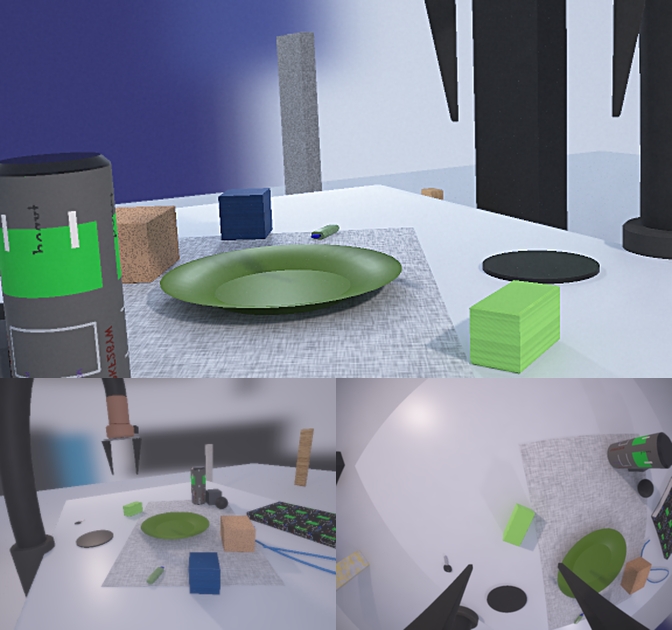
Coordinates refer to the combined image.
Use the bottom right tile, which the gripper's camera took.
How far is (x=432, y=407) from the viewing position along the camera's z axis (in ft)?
0.765

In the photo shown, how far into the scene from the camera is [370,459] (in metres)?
0.250

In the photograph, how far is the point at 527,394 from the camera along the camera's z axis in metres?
0.229

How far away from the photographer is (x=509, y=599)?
0.300 metres

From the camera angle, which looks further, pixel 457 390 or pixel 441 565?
pixel 441 565

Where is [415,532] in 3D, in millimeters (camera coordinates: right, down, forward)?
(-184, 59, 278)

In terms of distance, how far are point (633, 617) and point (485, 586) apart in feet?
8.242

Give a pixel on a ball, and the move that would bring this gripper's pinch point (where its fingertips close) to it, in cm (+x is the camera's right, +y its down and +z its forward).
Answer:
(645, 488), offset (28.6, -9.4, 8.3)

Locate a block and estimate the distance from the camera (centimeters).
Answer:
(518,525), 23.6 centimeters

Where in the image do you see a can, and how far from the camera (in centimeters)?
(642, 452), 14.9 centimeters

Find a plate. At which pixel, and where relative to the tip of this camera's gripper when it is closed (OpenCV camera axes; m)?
[595,560], offset (0.192, 0.063, 0.143)

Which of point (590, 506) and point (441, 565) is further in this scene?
point (441, 565)

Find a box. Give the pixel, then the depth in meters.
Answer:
(635, 575), 0.246 meters

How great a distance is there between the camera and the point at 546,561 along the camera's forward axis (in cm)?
28.4

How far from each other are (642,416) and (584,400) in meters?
0.187

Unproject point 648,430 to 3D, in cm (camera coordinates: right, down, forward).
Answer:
(36.5, -18.6, 23.0)

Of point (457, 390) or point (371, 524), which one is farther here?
point (371, 524)

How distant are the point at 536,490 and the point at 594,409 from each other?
0.215 m

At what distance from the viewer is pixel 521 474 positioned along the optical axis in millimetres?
256

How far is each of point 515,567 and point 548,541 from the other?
0.281 ft

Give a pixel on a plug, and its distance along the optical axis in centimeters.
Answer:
(578, 618), 31.3 centimeters

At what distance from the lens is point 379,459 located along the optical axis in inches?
9.85

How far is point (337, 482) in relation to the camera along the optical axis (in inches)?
33.41
